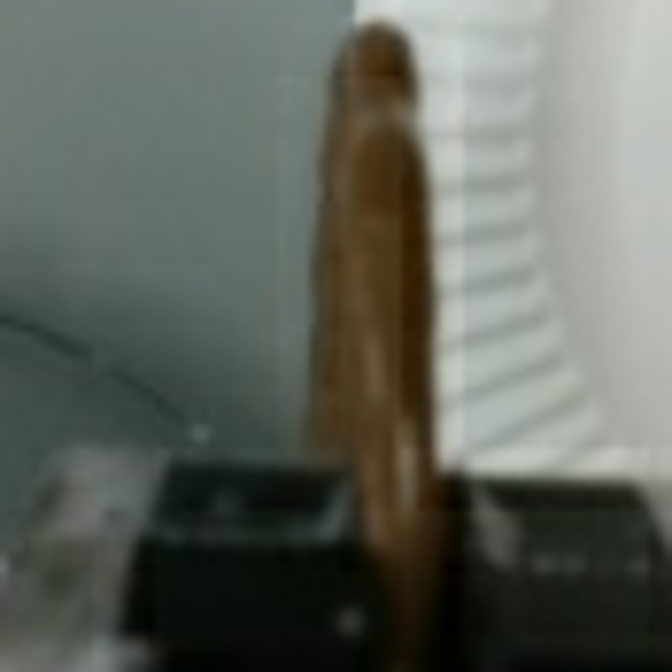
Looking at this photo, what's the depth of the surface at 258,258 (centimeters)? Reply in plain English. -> I'd say 24 centimetres.
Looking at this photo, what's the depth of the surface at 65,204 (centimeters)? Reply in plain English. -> I'd say 26 centimetres.
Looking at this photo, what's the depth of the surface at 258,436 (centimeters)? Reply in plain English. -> I'd say 24 centimetres.
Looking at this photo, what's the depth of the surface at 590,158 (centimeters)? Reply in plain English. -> I'd say 19 centimetres.
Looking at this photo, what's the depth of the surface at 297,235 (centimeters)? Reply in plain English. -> I'd say 23 centimetres.
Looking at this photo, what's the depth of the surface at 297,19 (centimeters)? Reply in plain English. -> I'd say 22 centimetres.
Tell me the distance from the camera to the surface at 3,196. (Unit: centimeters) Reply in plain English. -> Estimated at 27 centimetres.
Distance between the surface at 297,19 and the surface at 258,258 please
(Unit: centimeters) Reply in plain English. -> Approximately 5 centimetres.
